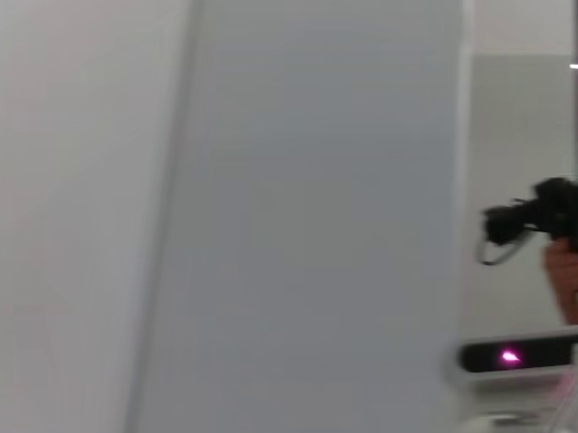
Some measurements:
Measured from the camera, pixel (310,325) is 78.9 centimeters away.
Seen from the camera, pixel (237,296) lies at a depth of 81.5 centimeters.
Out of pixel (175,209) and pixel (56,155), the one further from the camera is pixel (175,209).
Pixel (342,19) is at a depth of 89.8 centimeters.
